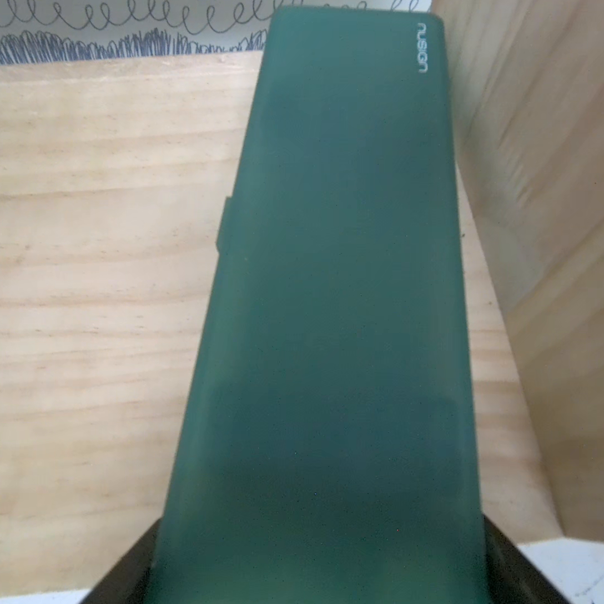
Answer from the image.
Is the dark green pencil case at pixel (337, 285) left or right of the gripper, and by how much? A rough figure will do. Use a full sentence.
Relative to the jaws, the side-to-side position of the dark green pencil case at pixel (337, 285) is 5 mm to the right.
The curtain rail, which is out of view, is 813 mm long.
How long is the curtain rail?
The curtain rail is 813 mm long.
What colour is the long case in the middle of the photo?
The long case is dark green.
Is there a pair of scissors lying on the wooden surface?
No, there are no scissors on the wooden surface.
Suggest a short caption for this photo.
Slim case held above pale wood
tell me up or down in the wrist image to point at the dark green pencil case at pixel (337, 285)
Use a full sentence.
Going by the hand-eye camera, the hand must shift toward the dark green pencil case at pixel (337, 285) up.
